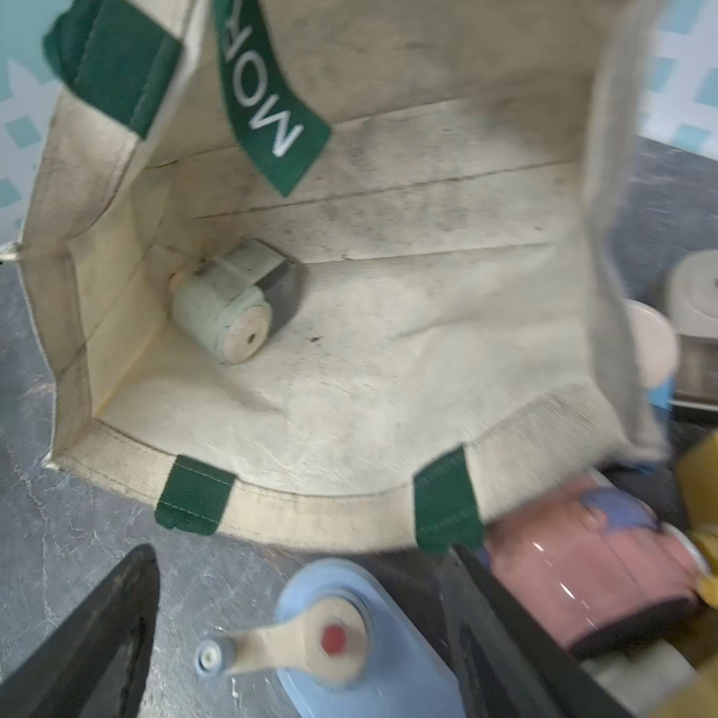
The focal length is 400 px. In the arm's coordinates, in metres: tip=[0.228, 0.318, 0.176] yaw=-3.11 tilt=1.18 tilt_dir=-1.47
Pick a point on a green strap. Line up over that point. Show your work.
Green strap: at (449, 522)
Going straight down, the gripper lands at: (333, 633)
Offset right in the image: about 0.052 m
Offset up in the image: about 0.039 m
Image right, in the arm's axes = (cos(yaw), sin(yaw)) = (cos(-3.11), sin(-3.11)) = (-1.000, -0.032)
Image up, in the arm's axes = (-sin(yaw), cos(yaw)) = (0.032, -1.000)
Move = offset right * image right + offset up * image up = 0.052 * (-1.000, -0.032) + 0.039 * (0.032, -1.000) = (-0.051, -0.041) m
Goal = tip + move = (0.228, 0.318) + (-0.051, -0.041) = (0.177, 0.277) m
Length of the move = sqrt((-0.051)^2 + (-0.041)^2) = 0.065 m
Lined up to begin with (within 0.02 m)? 0.065 >= 0.02, so no
